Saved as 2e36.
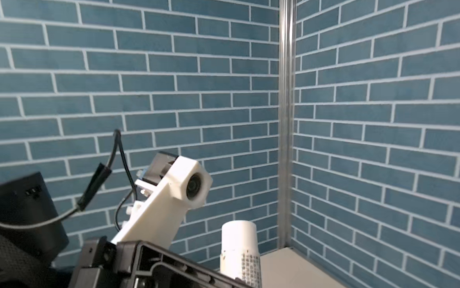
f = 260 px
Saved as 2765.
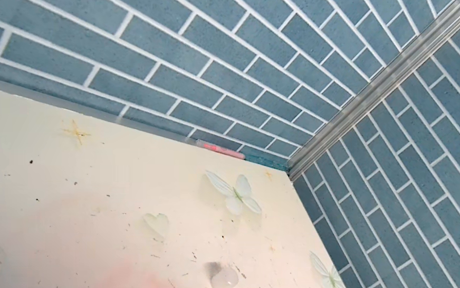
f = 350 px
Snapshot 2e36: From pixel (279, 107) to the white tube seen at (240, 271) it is 28 in.
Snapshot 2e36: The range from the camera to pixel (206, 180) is 9 in.
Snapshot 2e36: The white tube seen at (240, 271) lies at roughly 6 in from the camera.
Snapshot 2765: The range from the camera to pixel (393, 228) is 26 in.
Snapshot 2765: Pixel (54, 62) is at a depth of 19 in.
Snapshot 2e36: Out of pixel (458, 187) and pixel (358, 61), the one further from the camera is pixel (358, 61).
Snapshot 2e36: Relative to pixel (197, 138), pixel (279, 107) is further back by 4 in.
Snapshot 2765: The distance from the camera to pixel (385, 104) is 29 in.
